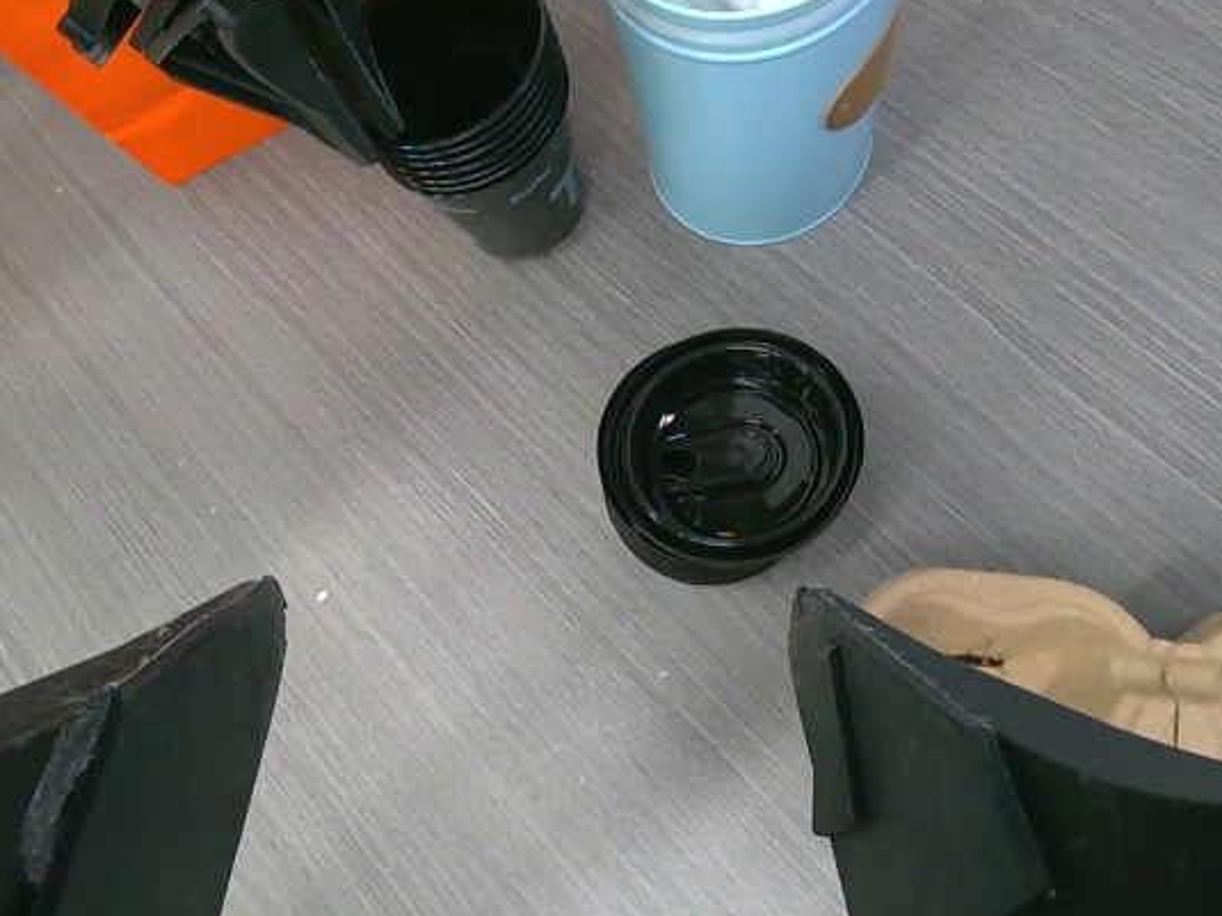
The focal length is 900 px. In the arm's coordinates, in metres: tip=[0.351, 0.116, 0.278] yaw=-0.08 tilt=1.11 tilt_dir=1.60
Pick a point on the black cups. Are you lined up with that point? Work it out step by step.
Black cups: pixel (476, 92)
Where the gripper would land if it went straight down: (670, 671)
Gap right in the picture ≈ -0.070 m
Gap up in the picture ≈ 0.242 m
Picture right, in the arm's axes = (cos(yaw), sin(yaw)) = (cos(-0.08), sin(-0.08)) = (0.997, -0.080)
Picture up, in the arm's axes = (-sin(yaw), cos(yaw)) = (0.080, 0.997)
Move = gap right × picture right + gap up × picture up = -0.070 × (0.997, -0.080) + 0.242 × (0.080, 0.997) = (-0.050, 0.247) m
New position = tip + move = (0.351, 0.116) + (-0.050, 0.247) = (0.301, 0.363) m
Distance to move = √((-0.050)² + 0.247²) = 0.252 m
Lined up (within 0.02 m)? 0.252 ≥ 0.02, so no
